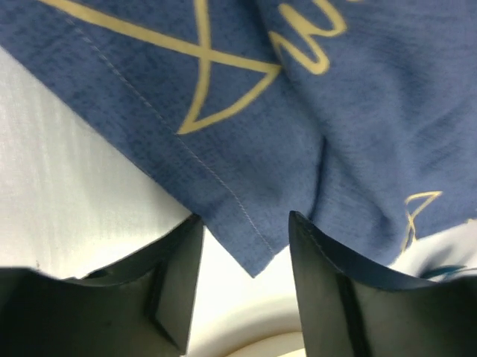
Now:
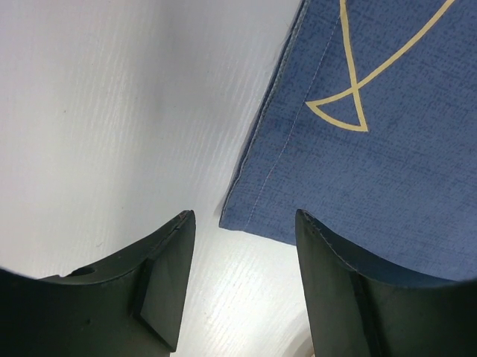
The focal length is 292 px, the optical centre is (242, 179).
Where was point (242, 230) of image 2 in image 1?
out of view
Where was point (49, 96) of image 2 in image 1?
out of view
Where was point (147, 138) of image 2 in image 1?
out of view
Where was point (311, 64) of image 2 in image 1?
out of view
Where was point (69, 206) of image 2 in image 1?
out of view
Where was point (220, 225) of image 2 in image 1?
out of view
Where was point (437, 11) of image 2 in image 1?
out of view
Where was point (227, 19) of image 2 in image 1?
out of view
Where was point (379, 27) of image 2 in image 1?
out of view
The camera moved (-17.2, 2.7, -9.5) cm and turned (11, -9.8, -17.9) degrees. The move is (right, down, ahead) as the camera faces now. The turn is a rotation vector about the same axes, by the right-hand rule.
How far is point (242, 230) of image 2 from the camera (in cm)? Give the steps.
In image 1: out of view, so can't triangulate
Estimated depth ≈ 23.3 cm
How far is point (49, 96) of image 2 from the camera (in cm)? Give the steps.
In image 1: out of view, so can't triangulate
Estimated depth ≈ 17.8 cm
